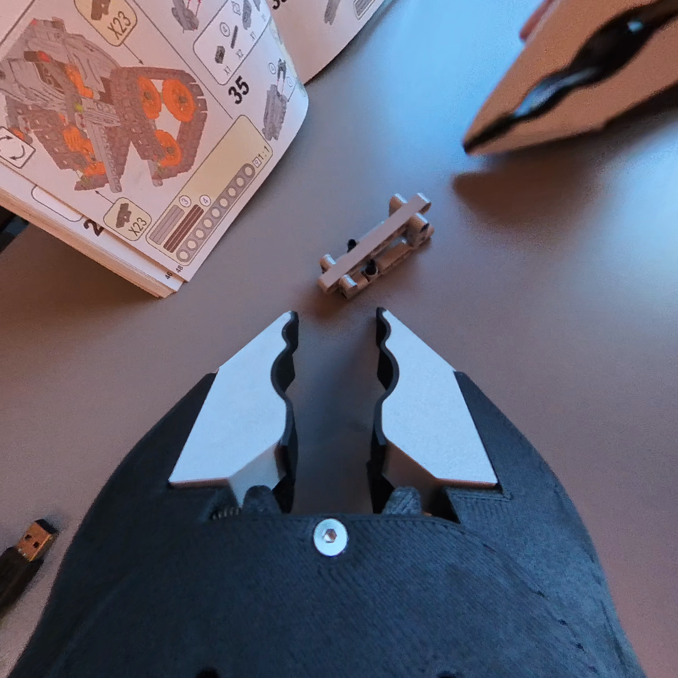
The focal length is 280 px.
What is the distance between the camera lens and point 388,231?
14.6cm

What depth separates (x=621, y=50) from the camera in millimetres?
138

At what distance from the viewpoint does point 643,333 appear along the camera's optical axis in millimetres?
138

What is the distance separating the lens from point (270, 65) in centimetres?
16.4

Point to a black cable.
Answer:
(34, 543)

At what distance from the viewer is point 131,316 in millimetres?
171

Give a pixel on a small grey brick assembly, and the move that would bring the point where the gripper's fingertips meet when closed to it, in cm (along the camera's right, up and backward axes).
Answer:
(374, 246), offset (1.9, 3.3, 0.7)

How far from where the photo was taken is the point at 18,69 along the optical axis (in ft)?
0.375

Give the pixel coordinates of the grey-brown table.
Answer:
[513, 366]

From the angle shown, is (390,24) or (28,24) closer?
(28,24)

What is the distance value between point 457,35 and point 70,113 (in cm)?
25.6

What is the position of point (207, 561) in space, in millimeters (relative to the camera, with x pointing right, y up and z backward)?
(-22, -37, -47)

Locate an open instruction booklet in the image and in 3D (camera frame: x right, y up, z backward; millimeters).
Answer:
(146,139), at (-97, 101, -143)

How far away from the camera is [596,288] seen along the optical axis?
5.78 inches

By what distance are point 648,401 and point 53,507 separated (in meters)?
0.290

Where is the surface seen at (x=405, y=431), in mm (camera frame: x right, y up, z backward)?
(17, -24, -74)

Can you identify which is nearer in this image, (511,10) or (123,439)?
(123,439)

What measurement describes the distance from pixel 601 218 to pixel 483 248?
6.6cm

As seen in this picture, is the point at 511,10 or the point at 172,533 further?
the point at 511,10

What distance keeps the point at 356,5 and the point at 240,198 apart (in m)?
0.175

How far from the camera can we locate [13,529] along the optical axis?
0.142m
